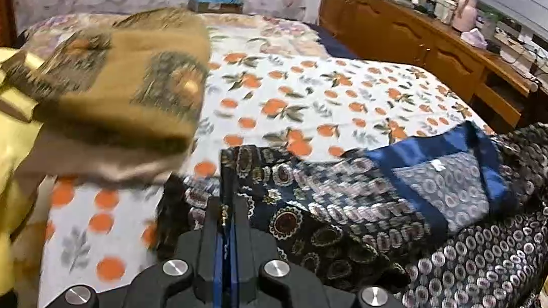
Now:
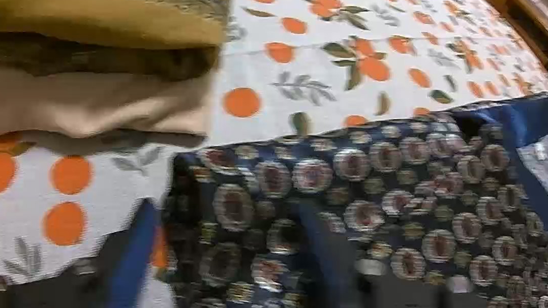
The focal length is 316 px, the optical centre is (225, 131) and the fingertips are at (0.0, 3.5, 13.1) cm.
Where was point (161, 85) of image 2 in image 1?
[159, 156]
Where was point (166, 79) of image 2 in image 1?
[162, 153]
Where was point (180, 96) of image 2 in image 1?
[169, 162]
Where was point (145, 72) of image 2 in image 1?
[151, 148]
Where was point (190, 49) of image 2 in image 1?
[176, 138]
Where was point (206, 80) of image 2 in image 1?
[184, 155]
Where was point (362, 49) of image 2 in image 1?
[294, 136]
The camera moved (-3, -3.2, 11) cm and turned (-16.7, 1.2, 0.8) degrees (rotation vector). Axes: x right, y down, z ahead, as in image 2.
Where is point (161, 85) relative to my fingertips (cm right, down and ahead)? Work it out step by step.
Match in image 1: (159, 156)
Lens distortion: small
With the camera's turn undone = (159, 156) rotated by (16.7, -1.2, -0.8) degrees = (150, 64)
Disparity in y = 64 − 85 = -21 px
Pixels from centre = 64 − 131 = -67 px
Depth = (focal length × move down − pixels from centre × move ahead) / disparity = (316 × (-3.2) − (-67) × 11) / (-21) = (-1011.2 − (-737)) / (-21) = -274.2 / (-21) = 13.1 cm
Right of the camera = (x − centre x) × depth / focal length = (161 − 225) × 13.1 / 316 = -2.7 cm
Down from the camera = (y − centre y) × depth / focal length = (85 − 131) × 13.1 / 316 = -1.9 cm
From the fingertips = (right, down, depth) − fingertips = (-2.7, -1.9, 13.1) − (0.0, 3.5, 13.1) = (-2.7, -5.4, 0.0) cm
Between the fingers? no
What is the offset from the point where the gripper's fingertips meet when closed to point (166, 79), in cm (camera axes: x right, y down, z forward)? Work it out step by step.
Match in image 1: (162, 153)
Lens distortion: small
With the camera's turn undone = (162, 153) rotated by (16.7, -1.2, -0.8) degrees = (153, 61)
Disparity in y = 61 − 79 = -18 px
Pixels from centre = 61 − 131 = -70 px
Depth = (focal length × move down − pixels from centre × move ahead) / disparity = (316 × (-3.2) − (-70) × 11) / (-18) = (-1011.2 − (-770)) / (-18) = -241.2 / (-18) = 13.4 cm
Right of the camera = (x − centre x) × depth / focal length = (166 − 225) × 13.4 / 316 = -2.5 cm
Down from the camera = (y − centre y) × depth / focal length = (79 − 131) × 13.4 / 316 = -2.2 cm
From the fingertips = (right, down, depth) − fingertips = (-2.5, -2.2, 13.4) − (0.0, 3.5, 13.1) = (-2.5, -5.7, 0.3) cm
Between the fingers? no
